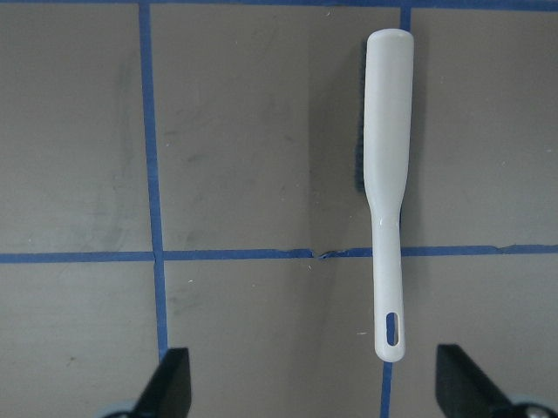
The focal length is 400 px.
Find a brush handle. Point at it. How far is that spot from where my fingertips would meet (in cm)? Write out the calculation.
Where the fingertips would meet: at (311, 357), depth ≈ 16.0 cm
Brush handle: at (388, 87), depth ≈ 32.7 cm
Forward = object depth − fingertip depth = 32.7 − 16.0 = 16.7 cm
Right of the fingertips ≈ 7.4 cm
Down from the fingertips ≈ -15.6 cm
Distance = √(forward² + right² + down²) = √(16.7² + 7.4² + (-15.6)²) = 24.0 cm
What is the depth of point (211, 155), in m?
0.383
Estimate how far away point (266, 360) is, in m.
0.427
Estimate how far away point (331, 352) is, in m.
0.430
